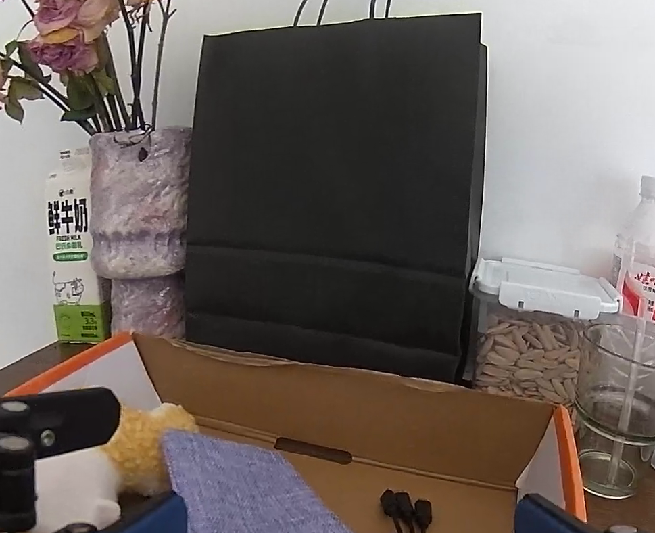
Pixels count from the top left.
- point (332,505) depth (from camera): 0.29 m
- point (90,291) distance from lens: 0.54 m
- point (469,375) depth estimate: 0.40 m
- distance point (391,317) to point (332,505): 0.16 m
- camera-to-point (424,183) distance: 0.36 m
